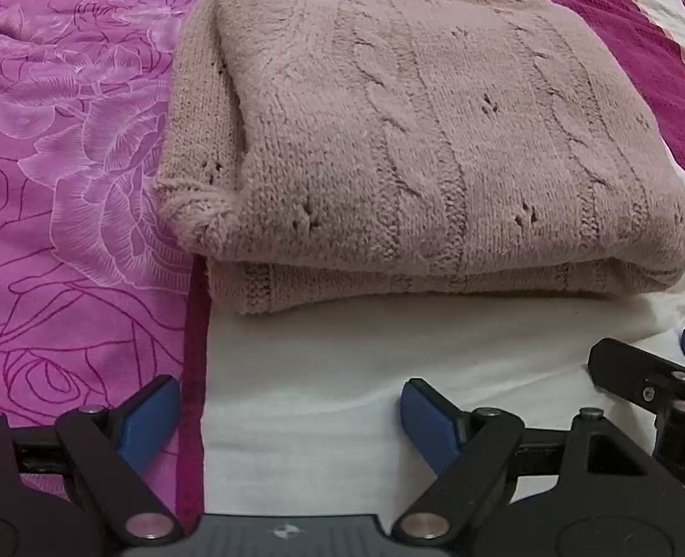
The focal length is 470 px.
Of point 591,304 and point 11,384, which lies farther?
point 591,304

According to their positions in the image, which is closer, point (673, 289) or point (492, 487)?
point (492, 487)

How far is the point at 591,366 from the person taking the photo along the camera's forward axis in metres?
0.166

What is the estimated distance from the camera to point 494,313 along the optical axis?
0.582 feet

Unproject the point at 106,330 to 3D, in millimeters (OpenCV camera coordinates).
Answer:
(-84, 19, 151)

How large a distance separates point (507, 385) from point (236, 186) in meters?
0.118

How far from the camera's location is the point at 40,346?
14.1 cm

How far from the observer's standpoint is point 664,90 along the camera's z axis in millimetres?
309

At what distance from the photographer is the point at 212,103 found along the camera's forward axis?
0.497 feet

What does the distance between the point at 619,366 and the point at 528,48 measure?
0.466 ft

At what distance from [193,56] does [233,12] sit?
0.96 inches

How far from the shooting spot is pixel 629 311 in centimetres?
19.4

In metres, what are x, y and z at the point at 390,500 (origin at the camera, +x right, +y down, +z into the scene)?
(0.017, 0.070, 0.135)

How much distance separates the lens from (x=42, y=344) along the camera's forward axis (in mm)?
141

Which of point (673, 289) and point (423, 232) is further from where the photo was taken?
point (673, 289)

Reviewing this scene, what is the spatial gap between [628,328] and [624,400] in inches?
1.68

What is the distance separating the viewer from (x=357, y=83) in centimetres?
15.2

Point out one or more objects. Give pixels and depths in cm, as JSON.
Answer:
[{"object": "folded sweater", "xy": [439, 137], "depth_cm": 14.9}]
